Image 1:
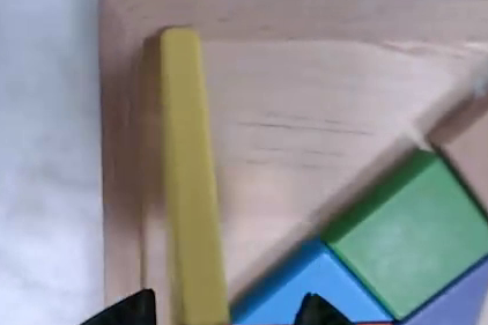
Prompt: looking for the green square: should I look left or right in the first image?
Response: Right

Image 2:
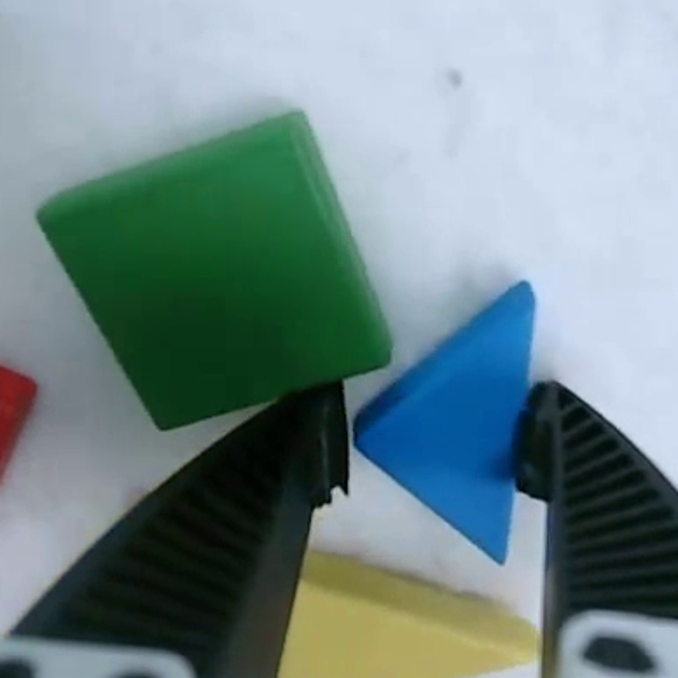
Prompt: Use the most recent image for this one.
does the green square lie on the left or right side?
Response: Left

